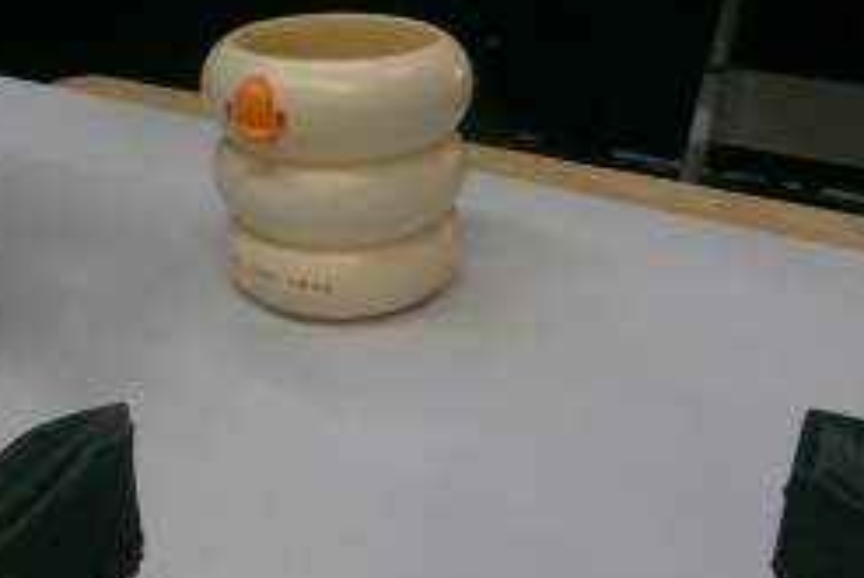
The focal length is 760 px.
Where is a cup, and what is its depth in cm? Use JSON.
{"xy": [337, 92], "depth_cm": 25.4}
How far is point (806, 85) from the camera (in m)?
1.459
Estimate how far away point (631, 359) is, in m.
0.287
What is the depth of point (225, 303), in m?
0.323
